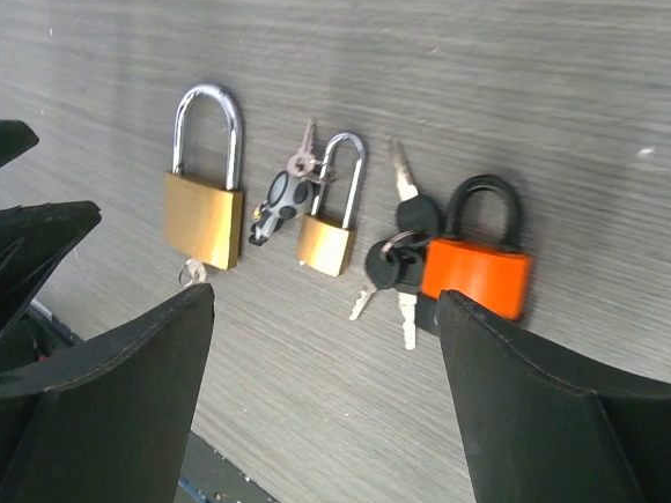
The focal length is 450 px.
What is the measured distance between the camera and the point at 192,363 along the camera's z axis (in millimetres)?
129

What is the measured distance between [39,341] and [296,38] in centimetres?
45.1

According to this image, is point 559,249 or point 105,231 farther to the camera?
point 105,231

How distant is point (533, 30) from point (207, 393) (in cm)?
31.8

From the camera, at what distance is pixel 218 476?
36.8 cm

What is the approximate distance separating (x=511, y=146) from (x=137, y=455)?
172 millimetres

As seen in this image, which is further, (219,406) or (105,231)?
(105,231)

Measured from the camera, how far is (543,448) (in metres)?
0.077

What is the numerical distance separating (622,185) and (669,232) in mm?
23

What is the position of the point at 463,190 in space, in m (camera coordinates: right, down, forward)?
(0.055, -0.026, 0.193)

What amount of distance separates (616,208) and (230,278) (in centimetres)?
22.5

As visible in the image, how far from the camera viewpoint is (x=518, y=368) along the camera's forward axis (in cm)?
8.7

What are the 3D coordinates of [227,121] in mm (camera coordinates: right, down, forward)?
(-67, -80, 277)

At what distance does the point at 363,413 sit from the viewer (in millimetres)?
265

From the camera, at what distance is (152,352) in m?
0.100

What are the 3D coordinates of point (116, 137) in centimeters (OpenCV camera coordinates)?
(-17.0, -8.9, 34.7)

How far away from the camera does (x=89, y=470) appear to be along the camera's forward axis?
0.246 feet

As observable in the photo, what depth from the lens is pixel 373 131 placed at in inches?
8.75

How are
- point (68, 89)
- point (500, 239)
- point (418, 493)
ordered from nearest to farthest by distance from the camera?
point (500, 239), point (418, 493), point (68, 89)

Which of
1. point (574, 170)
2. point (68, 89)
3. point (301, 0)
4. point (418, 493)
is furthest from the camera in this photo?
point (68, 89)

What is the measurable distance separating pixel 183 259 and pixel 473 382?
0.264 metres

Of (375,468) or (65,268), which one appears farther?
(65,268)

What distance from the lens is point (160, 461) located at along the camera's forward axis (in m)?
0.106
